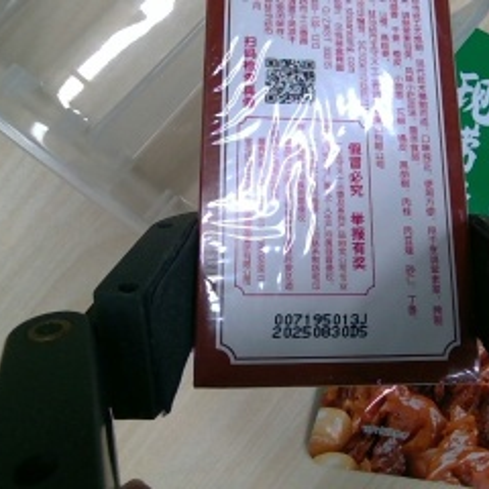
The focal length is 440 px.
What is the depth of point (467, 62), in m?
0.22
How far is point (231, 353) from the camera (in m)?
0.08
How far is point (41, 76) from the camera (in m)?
0.19
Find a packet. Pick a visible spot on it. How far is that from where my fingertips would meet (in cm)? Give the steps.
Where the fingertips would meet: pixel (343, 269), depth ≈ 11.2 cm
Packet: pixel (331, 308), depth ≈ 8.2 cm
Ahead = object depth - fingertip depth = 8.2 - 11.2 = -3.0 cm
Right of the fingertips ≈ -0.5 cm
Down from the fingertips ≈ 0.6 cm
Straight-line distance = √(ahead² + right² + down²) = √((-3.0)² + (-0.5)² + 0.6²) = 3.1 cm
